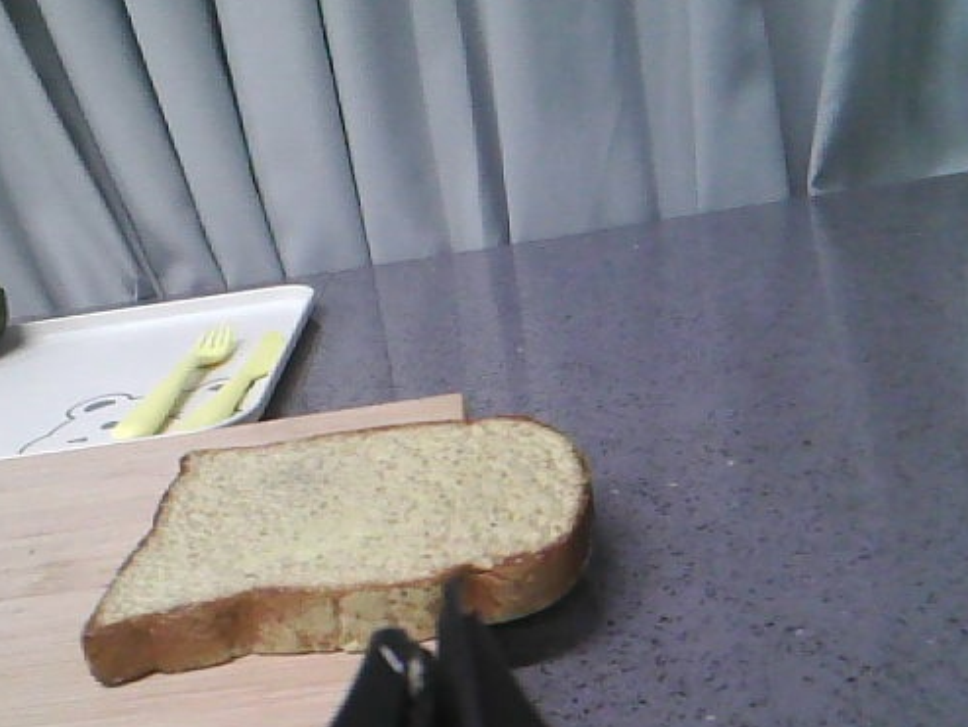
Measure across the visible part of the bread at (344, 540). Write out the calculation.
Actual span ≈ 14.0 cm
Opposite edges: (118, 573), (592, 506)
Span in the image = √((592 - 118)² + (573 - 506)²) = 479 px
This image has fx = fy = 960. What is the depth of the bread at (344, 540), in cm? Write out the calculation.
Distance = focal length × actual span / span in the image = 960 × 14.0 / 479 = 28.1 cm
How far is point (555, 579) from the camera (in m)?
0.260
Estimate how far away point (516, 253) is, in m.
0.727
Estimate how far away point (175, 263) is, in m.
0.773
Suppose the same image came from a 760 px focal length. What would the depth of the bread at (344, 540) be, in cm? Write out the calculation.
Distance = focal length × actual span / span in the image = 760 × 14.0 / 479 = 22.2 cm
